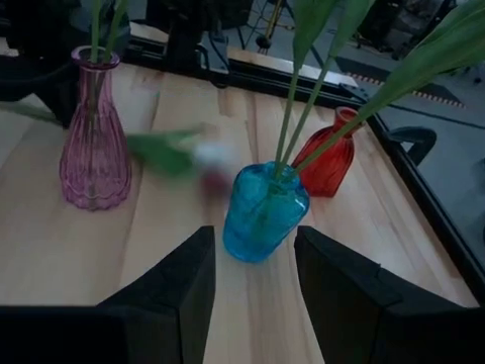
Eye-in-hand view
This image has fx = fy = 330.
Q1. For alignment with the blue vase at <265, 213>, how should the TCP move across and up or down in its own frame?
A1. right: 20mm, down: 65mm

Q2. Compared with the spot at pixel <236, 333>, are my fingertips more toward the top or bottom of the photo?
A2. top

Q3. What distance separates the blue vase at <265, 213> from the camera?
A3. 275mm

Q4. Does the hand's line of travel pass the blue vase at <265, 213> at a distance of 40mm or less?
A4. nope

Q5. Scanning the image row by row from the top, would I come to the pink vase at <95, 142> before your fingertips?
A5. yep

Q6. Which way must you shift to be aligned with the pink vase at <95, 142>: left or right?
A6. left

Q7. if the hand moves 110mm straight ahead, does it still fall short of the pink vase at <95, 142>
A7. yep

